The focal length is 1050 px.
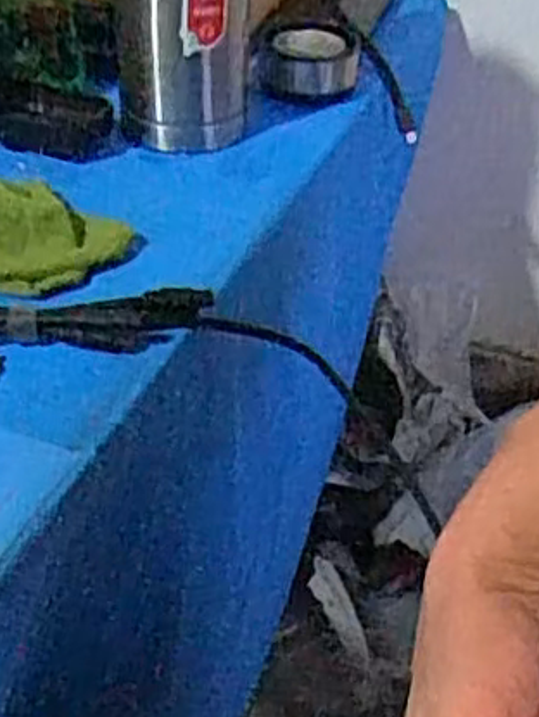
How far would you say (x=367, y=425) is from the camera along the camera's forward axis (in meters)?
1.018

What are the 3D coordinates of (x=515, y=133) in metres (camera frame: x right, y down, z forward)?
(0.215, -0.192, 0.944)

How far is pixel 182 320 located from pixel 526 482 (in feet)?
0.723

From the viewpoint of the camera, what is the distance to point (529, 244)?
1.012 m

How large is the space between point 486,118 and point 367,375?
0.254 m

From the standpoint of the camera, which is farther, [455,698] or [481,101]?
[481,101]

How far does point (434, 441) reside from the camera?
1040 millimetres

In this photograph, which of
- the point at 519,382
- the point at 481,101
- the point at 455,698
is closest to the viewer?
the point at 455,698

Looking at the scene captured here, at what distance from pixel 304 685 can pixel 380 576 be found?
0.131m

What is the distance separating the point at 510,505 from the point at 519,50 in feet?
2.201

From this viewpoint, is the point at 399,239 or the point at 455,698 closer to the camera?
the point at 455,698

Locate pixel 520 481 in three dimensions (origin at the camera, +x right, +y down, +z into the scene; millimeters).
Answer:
(81, 40, 334)

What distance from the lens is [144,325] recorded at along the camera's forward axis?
0.497 m

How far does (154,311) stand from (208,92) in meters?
0.201

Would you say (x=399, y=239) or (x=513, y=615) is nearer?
(x=513, y=615)

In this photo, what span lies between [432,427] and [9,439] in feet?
2.161

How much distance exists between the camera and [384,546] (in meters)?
1.024

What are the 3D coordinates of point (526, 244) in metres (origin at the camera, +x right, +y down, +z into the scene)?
(0.243, -0.105, 1.013)

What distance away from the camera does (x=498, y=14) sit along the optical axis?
0.910 meters

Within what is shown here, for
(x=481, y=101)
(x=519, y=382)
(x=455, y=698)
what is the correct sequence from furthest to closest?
(x=519, y=382) > (x=481, y=101) > (x=455, y=698)

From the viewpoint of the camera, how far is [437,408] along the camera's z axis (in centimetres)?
104.0

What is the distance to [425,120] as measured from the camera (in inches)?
37.55
